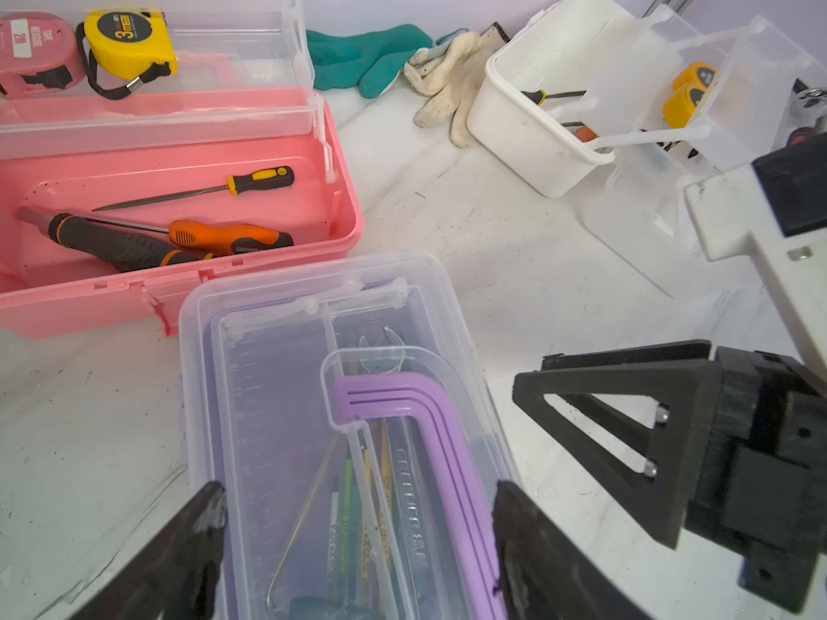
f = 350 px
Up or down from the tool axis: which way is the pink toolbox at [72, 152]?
up

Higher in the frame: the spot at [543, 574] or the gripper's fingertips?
the gripper's fingertips

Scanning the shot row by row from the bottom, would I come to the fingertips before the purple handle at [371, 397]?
yes

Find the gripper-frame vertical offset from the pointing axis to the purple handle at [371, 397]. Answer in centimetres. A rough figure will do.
2cm down

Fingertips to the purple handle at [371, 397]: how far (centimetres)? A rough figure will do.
about 7cm

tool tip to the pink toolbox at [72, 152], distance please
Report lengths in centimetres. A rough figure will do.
about 31cm

